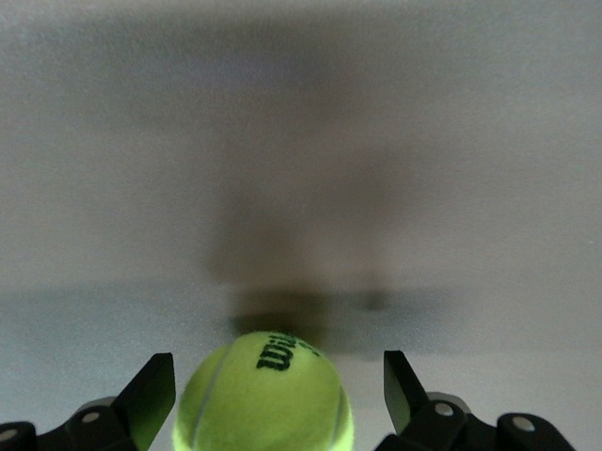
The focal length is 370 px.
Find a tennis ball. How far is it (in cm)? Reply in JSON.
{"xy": [266, 394], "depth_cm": 12.1}
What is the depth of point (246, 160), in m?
0.12
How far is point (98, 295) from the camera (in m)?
0.16
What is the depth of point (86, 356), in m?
0.18
